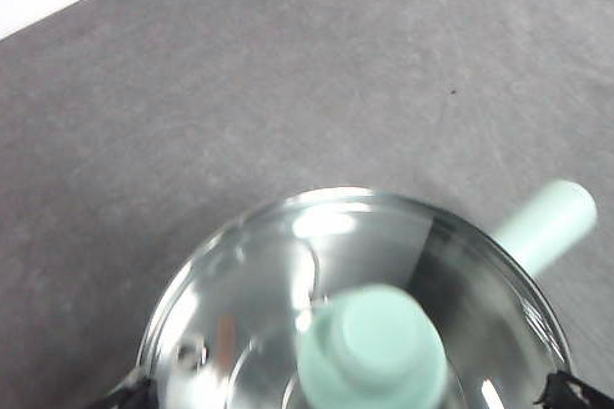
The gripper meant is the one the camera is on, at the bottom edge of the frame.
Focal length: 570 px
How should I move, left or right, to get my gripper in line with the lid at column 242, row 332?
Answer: left
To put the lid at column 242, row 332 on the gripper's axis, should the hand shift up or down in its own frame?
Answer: down
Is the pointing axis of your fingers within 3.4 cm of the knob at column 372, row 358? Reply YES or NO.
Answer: YES
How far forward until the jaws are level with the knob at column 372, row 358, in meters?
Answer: 0.038
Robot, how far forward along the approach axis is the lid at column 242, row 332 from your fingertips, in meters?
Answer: 0.094
